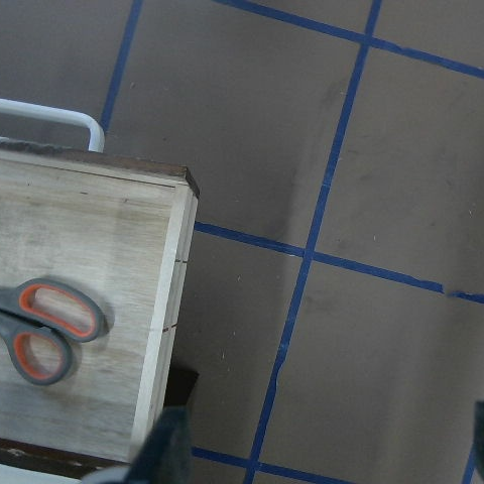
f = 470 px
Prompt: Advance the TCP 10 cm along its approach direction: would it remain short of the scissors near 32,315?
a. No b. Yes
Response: b

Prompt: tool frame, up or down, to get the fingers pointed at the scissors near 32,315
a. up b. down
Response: b

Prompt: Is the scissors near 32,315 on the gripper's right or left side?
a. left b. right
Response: a

